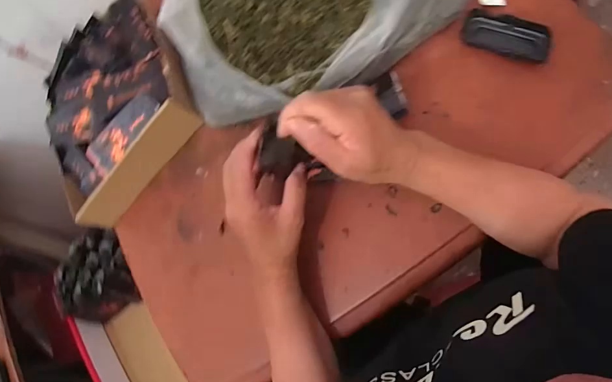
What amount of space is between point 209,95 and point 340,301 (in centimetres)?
29.5

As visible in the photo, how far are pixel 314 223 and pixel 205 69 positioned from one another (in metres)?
0.223

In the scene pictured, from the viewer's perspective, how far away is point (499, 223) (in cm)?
36.3

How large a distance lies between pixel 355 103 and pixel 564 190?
231 millimetres

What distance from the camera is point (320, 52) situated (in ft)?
1.491

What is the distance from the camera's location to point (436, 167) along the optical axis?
34.8cm

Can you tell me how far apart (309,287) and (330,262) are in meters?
0.043

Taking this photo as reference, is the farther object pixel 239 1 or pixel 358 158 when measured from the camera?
pixel 239 1

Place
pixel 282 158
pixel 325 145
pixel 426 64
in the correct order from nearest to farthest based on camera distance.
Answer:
pixel 325 145 → pixel 282 158 → pixel 426 64

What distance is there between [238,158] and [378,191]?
0.544ft

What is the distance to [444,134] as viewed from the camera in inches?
17.57

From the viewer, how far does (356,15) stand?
0.412 m

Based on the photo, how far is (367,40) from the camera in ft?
1.314

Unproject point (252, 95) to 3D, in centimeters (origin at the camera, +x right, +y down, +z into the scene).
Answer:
(-6.2, -10.3, 43.1)

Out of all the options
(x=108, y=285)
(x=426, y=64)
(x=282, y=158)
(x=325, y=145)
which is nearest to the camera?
(x=325, y=145)

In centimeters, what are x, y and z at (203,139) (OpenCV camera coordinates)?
(-15.6, -7.2, 58.2)

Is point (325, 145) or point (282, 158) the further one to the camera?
point (282, 158)

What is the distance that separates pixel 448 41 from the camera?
0.438 meters

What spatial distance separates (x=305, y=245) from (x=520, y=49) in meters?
0.357

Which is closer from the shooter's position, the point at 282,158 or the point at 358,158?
the point at 358,158

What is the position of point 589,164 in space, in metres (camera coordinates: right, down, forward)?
(0.855, -0.058, 0.992)

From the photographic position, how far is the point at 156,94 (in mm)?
609

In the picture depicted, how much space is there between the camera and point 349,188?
0.472 meters
